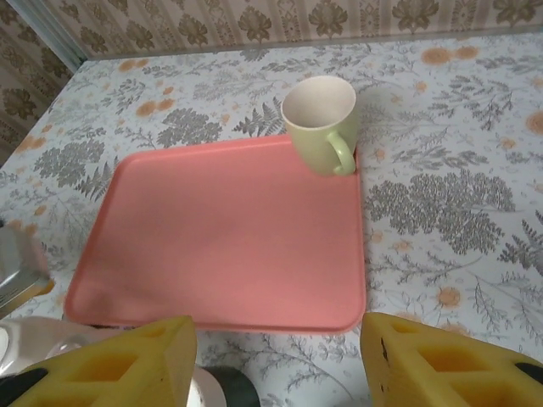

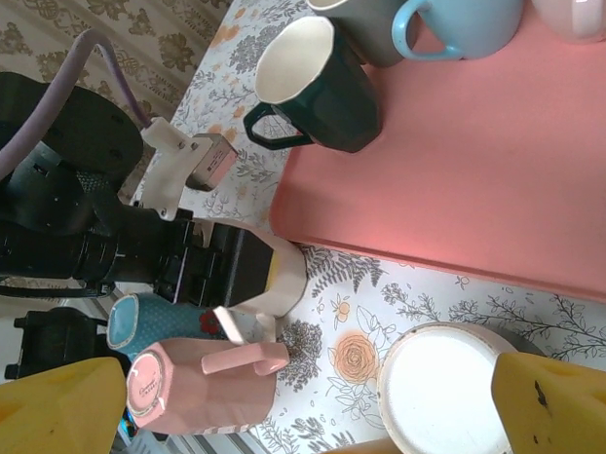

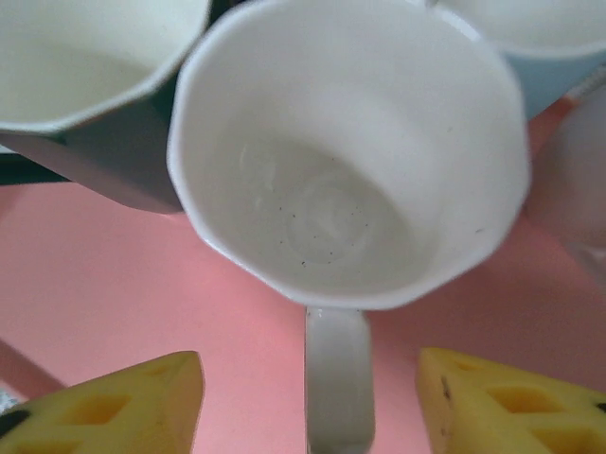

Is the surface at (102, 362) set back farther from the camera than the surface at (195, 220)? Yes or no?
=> Yes.
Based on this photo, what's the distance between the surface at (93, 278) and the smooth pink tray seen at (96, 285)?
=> Roughly 4 mm.
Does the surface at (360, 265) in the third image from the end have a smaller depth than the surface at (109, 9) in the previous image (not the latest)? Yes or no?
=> Yes.
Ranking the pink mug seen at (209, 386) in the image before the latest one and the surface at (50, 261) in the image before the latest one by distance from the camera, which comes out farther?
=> The pink mug seen at (209, 386) in the image before the latest one.
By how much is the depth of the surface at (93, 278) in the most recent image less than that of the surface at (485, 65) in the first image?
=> 272 mm.
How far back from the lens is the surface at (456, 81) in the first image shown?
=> Roughly 457 mm.
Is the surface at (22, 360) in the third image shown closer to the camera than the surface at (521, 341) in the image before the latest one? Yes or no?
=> Yes.
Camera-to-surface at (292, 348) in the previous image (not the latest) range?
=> Roughly 356 mm.
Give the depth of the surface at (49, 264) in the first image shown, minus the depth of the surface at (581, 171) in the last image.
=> 342 mm.
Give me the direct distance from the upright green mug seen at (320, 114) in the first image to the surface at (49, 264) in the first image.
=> Roughly 441 mm.
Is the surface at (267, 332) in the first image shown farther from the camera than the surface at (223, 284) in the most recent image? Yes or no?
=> Yes.
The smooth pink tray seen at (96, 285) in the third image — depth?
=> Roughly 184 mm.
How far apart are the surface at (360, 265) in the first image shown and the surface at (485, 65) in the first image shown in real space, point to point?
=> Roughly 346 mm.
